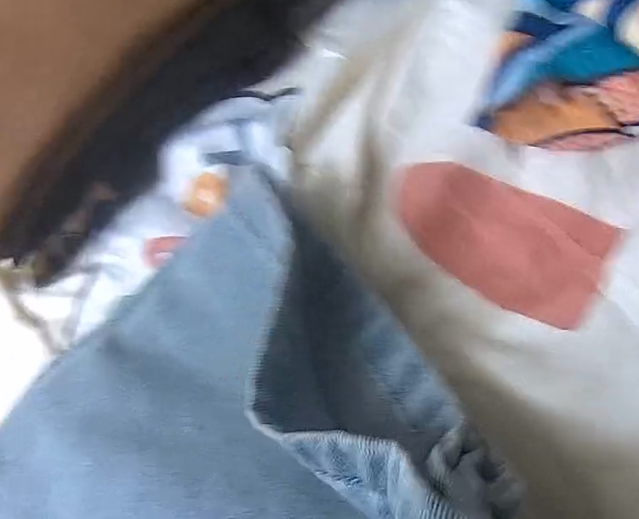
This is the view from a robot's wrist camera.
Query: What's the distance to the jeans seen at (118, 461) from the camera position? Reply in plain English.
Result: The jeans seen at (118, 461) sits 0.238 meters from the camera.
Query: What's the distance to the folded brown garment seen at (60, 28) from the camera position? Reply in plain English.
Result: The folded brown garment seen at (60, 28) sits 0.320 meters from the camera.
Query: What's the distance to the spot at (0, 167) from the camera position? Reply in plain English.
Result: The spot at (0, 167) sits 0.314 meters from the camera.
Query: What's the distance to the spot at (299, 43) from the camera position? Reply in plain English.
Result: The spot at (299, 43) sits 0.326 meters from the camera.
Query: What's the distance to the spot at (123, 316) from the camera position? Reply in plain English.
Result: The spot at (123, 316) sits 0.279 meters from the camera.
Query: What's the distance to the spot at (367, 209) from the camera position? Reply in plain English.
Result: The spot at (367, 209) sits 0.252 meters from the camera.
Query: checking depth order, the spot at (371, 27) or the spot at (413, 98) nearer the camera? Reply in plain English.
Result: Of the spot at (371, 27) and the spot at (413, 98), nearest the camera position is the spot at (413, 98).
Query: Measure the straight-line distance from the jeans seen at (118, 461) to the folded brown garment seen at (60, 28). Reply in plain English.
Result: In the real scene, the jeans seen at (118, 461) and the folded brown garment seen at (60, 28) are separated by 0.237 meters, point to point.
